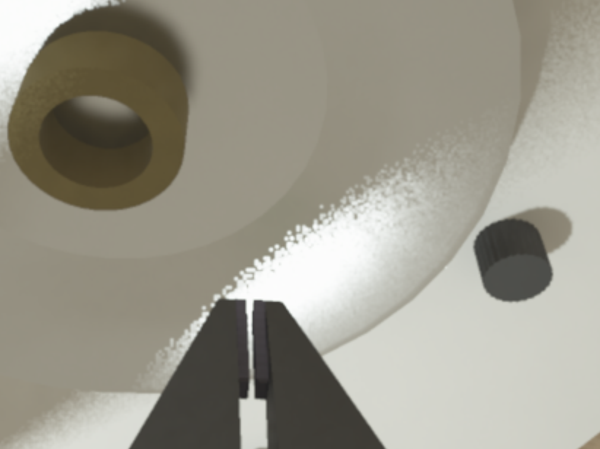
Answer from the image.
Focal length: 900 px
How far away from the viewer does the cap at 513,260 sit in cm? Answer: I'd estimate 28.8 centimetres.
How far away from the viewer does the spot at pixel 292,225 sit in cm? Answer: I'd estimate 28.9 centimetres.
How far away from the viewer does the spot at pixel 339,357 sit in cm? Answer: I'd estimate 34.4 centimetres.
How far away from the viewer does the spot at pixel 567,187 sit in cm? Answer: I'd estimate 29.2 centimetres.
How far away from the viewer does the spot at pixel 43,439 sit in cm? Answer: I'd estimate 37.6 centimetres.
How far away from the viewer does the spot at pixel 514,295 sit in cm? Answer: I'd estimate 29.9 centimetres.
